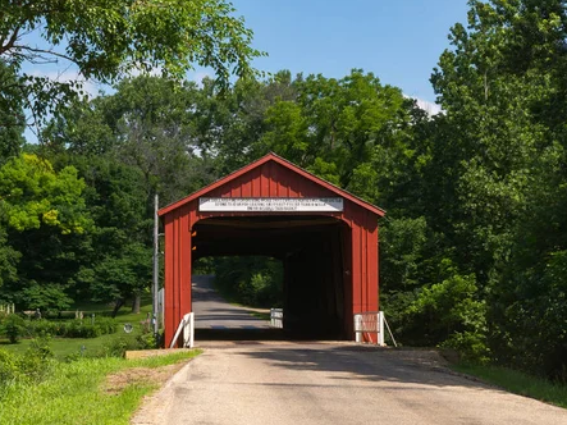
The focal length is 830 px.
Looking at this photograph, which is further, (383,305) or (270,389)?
(383,305)

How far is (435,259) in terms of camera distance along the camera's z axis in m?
30.9

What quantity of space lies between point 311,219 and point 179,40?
1443 centimetres

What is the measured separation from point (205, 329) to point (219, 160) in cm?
3680

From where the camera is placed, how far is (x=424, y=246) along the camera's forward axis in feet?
103

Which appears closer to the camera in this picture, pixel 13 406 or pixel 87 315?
pixel 13 406

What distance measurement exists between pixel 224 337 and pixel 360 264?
5831mm

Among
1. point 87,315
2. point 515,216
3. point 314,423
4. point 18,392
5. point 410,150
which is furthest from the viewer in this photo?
point 87,315

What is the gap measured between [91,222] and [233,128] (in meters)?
16.7

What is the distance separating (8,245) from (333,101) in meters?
24.7

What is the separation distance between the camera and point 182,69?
1062 cm

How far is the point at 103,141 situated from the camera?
234ft

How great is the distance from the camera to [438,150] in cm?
3220

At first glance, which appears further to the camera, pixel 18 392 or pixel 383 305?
pixel 383 305

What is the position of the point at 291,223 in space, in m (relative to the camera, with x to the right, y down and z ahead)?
(0.22, 0.32, 24.40)

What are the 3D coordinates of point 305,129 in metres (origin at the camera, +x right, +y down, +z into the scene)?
(1.17, -4.46, 44.64)

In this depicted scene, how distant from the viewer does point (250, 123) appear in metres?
65.7

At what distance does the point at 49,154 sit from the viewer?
12.2 metres

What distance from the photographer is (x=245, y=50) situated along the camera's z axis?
10734 mm

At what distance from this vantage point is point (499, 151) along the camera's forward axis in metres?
30.1

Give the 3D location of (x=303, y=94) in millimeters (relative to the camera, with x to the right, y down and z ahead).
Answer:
(1120, -6492, 45293)

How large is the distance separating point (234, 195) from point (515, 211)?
11.6m

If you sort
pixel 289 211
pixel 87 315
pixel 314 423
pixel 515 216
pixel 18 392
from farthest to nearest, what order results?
1. pixel 87 315
2. pixel 515 216
3. pixel 289 211
4. pixel 18 392
5. pixel 314 423
